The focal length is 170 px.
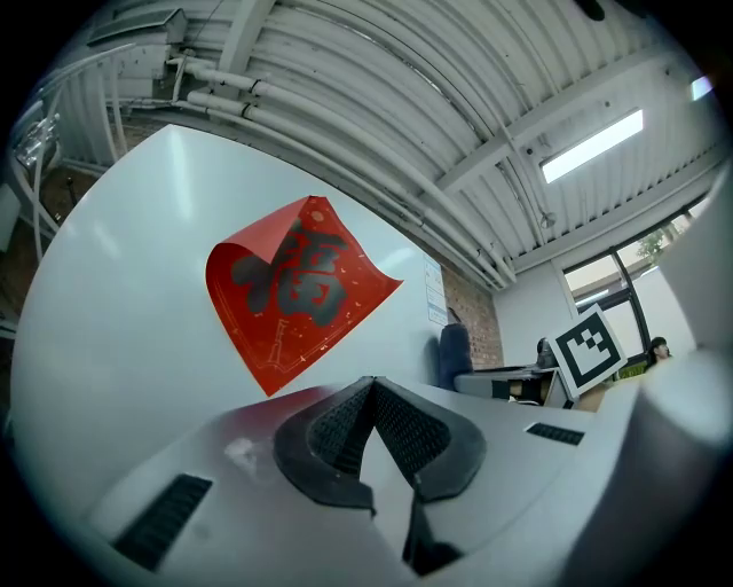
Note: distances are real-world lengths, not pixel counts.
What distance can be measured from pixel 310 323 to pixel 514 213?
237.9 centimetres

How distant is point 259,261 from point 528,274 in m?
3.135

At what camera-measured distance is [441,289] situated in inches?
12.22

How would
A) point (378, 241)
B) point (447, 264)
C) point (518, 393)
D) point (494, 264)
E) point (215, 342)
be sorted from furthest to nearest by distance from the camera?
point (494, 264) > point (447, 264) > point (378, 241) > point (518, 393) > point (215, 342)

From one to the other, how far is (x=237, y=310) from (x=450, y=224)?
169.8cm

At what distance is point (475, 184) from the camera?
134.2cm

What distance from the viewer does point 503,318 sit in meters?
2.244

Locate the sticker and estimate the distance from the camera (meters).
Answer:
[298,287], 0.134 meters

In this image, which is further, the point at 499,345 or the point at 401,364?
the point at 499,345

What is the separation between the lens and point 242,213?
0.128m

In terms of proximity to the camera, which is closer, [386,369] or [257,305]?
[257,305]

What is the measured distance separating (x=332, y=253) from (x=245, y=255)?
7.8cm

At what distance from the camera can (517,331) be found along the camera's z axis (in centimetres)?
202.6

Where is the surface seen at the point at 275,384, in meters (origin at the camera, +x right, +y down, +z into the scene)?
(-0.066, 0.063, 0.104)

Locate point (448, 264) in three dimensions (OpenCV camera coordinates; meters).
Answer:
(0.849, -0.322, 1.799)

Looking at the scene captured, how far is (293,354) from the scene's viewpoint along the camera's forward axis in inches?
4.63

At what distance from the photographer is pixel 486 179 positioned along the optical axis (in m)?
1.280

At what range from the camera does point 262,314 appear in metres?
0.111
